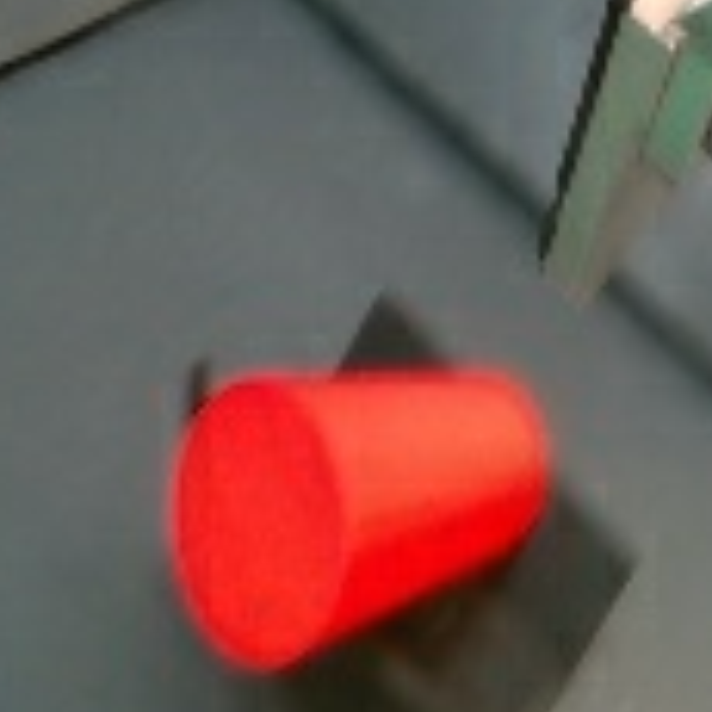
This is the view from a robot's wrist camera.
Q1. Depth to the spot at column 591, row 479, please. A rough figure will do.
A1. 16 inches

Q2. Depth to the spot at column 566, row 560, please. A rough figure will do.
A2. 14 inches

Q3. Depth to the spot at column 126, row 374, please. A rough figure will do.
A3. 15 inches

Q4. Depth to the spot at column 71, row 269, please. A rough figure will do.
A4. 16 inches

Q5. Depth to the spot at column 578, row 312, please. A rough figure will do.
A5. 18 inches

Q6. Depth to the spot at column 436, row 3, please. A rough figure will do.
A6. 20 inches

